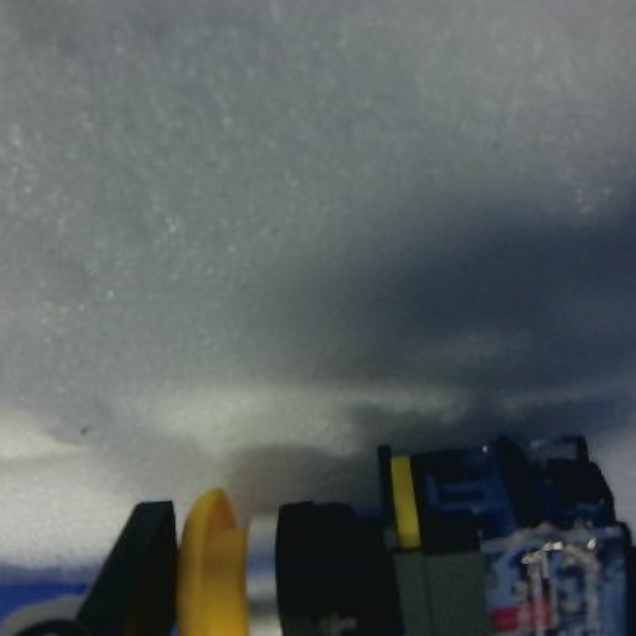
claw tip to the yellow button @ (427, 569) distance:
3.3 cm
